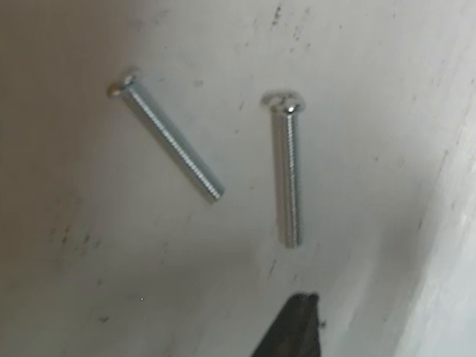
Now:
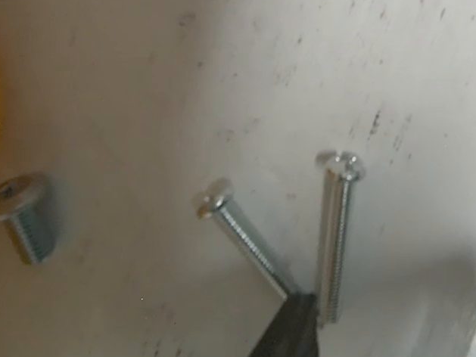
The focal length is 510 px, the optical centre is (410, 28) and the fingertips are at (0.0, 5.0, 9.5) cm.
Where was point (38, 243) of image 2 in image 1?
out of view
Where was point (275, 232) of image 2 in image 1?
[185, 118]
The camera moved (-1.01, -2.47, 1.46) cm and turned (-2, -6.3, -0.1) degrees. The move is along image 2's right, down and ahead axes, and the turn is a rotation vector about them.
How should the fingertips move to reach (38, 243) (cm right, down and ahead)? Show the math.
Same point in image 1: out of view, so can't triangulate
Depth by eye ≈ 10.0 cm
Right of the camera ≈ -7.3 cm
Down from the camera ≈ 4.0 cm
From the fingertips = (right, down, depth) − fingertips = (-7.3, 4.0, 10.0) − (0.0, 5.0, 9.5) = (-7.3, -1.0, 0.5) cm
Between the fingers? no
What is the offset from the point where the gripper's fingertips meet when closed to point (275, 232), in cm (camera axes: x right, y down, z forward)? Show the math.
Same point in image 1: (185, 118)
Lens distortion: small
With the camera's turn undone = (185, 118) rotated by (2, 6.3, 0.1) degrees = (250, 96)
Disparity in y = 96 − 232 = -136 px
Pixels from centre = 96 − 28 = 68 px
Depth = (focal length × move down − pixels from centre × move ahead) / disparity = (510 × (-2.47) − 68 × 1.46) / (-136) = (-1259.7 − 99.28) / (-136) = -1358.98 / (-136) = 10.0 cm
Right of the camera ≈ -2.6 cm
Down from the camera ≈ 3.8 cm
From the fingertips = (right, down, depth) − fingertips = (-2.6, 3.8, 10.0) − (0.0, 5.0, 9.5) = (-2.6, -1.2, 0.5) cm
Between the fingers? maybe
